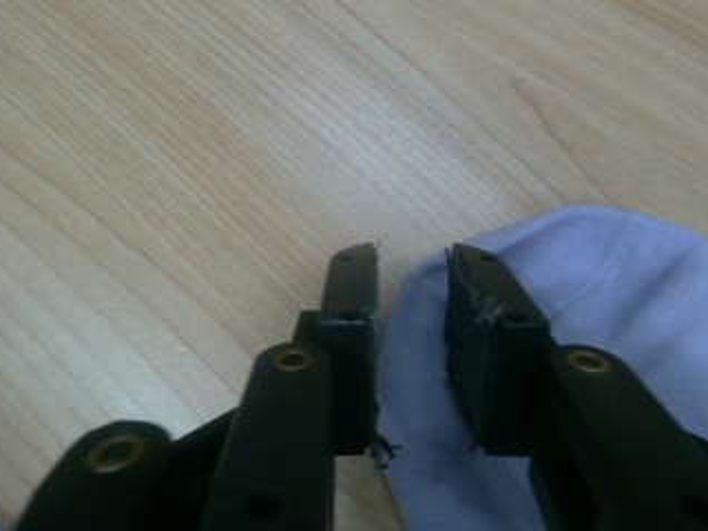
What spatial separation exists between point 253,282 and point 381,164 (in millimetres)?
44

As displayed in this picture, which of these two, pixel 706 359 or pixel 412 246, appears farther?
pixel 412 246

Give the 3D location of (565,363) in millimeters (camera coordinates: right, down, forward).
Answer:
(30, 14, 67)

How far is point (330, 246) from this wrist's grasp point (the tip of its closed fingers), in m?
0.022

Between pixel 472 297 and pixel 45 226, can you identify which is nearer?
pixel 472 297

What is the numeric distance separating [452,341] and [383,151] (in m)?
0.058

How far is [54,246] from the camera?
126 millimetres

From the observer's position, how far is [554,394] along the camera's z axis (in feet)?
0.214

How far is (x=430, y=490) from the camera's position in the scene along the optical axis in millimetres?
86

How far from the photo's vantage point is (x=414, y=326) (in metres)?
0.095

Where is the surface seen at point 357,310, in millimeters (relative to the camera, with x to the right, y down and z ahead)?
(1, 7, 76)

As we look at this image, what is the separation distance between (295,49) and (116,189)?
0.063 meters

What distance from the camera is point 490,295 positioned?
0.078 meters

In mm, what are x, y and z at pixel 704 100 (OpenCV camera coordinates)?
(92, -43, 123)

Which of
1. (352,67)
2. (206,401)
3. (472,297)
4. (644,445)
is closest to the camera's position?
(644,445)

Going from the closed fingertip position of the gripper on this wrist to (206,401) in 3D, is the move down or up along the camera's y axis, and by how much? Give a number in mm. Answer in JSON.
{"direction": "down", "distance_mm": 25}

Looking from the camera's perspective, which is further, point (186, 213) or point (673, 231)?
point (186, 213)

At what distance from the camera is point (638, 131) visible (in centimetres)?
12.2

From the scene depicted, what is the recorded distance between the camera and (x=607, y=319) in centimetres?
9.2

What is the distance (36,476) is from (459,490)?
0.095 metres

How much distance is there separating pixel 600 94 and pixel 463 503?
0.354ft

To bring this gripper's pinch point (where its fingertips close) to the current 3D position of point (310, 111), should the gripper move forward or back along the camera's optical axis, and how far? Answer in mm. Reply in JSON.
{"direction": "forward", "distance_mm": 19}

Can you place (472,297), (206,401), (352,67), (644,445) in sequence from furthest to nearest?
(352,67)
(206,401)
(472,297)
(644,445)

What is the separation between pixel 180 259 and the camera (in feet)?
0.400

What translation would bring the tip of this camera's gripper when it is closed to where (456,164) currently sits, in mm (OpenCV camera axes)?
(15, -32, 11)

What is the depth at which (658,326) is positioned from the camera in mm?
89

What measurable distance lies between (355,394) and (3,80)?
14.3 centimetres
